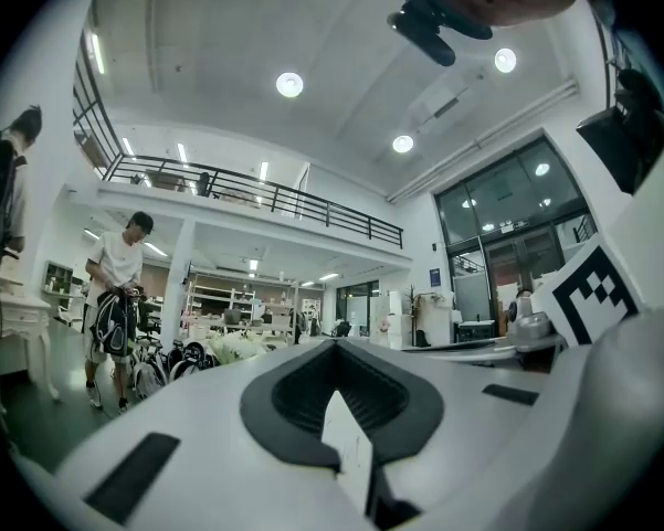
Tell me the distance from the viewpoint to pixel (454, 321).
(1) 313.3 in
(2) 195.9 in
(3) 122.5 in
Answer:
3
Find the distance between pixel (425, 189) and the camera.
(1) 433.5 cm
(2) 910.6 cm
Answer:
1
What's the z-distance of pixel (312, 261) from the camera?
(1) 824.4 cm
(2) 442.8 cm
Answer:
2
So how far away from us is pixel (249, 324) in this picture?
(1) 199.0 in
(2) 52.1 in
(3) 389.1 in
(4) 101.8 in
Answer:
4
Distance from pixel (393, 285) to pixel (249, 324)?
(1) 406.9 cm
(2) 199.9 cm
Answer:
1
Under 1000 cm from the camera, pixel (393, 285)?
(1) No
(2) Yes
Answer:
2
